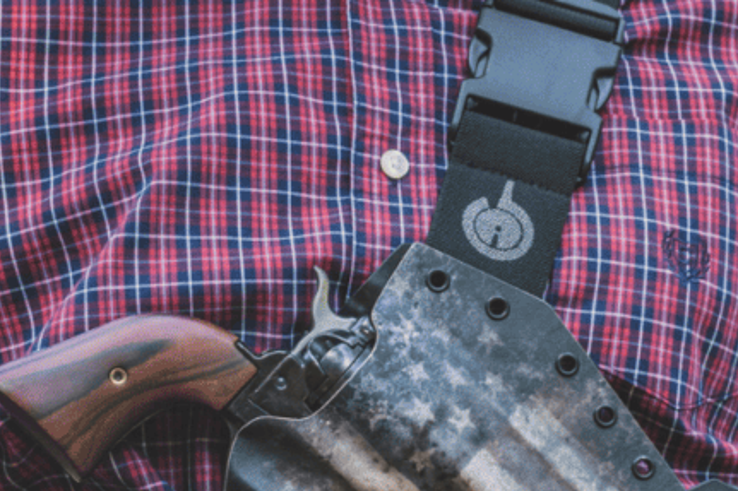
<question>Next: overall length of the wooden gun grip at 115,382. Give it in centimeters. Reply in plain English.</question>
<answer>Judging from the image, the wooden gun grip at 115,382 is about 10.0 centimeters long.</answer>
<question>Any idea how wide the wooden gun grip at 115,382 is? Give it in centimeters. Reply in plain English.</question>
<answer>The wooden gun grip at 115,382 is roughly 4.3 centimeters across.</answer>
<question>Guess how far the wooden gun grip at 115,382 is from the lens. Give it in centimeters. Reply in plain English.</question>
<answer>The wooden gun grip at 115,382 has a depth from the camera of 75.3 centimeters.</answer>
